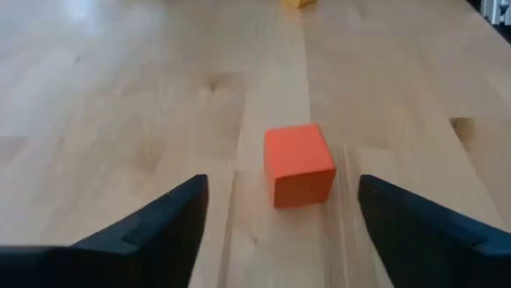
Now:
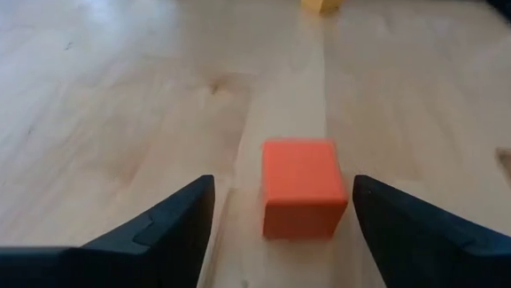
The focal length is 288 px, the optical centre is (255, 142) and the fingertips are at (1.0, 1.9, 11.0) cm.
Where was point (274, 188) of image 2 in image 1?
[276, 167]
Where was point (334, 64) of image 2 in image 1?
[315, 54]
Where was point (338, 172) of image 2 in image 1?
[325, 147]
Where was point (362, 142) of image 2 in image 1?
[342, 120]
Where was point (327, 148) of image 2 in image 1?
[315, 130]
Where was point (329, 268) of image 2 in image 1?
[323, 222]
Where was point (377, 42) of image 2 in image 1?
[352, 31]
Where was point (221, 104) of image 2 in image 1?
[221, 101]
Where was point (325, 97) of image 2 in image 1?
[308, 86]
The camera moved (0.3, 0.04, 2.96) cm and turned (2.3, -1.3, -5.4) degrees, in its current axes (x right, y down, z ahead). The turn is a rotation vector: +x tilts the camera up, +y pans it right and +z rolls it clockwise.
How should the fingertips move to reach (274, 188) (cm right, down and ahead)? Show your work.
Same point in image 1: (276, 167)
Lens distortion: small
Corrected for the turn = (276, 167) rotated by (-2.3, 1.3, 5.4) degrees = (280, 181)
Shift in y = 181 - 188 = -7 px, too small to triangulate
Depth by eye ~ 9.4 cm
Right of the camera = (x - centre x) * depth / focal length = (274 - 255) * 9.4 / 288 = 0.6 cm
Down from the camera = (y - centre y) * depth / focal length = (188 - 142) * 9.4 / 288 = 1.5 cm
From the fingertips = (right, down, depth) - fingertips = (0.6, 1.5, 9.4) - (1.0, 1.9, 11.0) = (-0.4, -0.4, -1.6) cm
If I closed now, would that point be between the fingertips? yes
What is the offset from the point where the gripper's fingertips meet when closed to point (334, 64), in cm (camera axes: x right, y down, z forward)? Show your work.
Same point in image 1: (315, 54)
Lens distortion: small
Corrected for the turn = (315, 54) rotated by (-2.3, 1.3, 5.4) degrees = (329, 72)
Shift in y = 72 - 64 = 8 px, too small to triangulate
Depth by eye ~ 21.7 cm
Right of the camera = (x - centre x) * depth / focal length = (334 - 255) * 21.7 / 288 = 6.0 cm
Down from the camera = (y - centre y) * depth / focal length = (64 - 142) * 21.7 / 288 = -5.9 cm
From the fingertips = (right, down, depth) - fingertips = (6.0, -5.9, 21.7) - (1.0, 1.9, 11.0) = (5.0, -7.8, 10.7) cm
If I closed now, would that point be between the fingertips? no
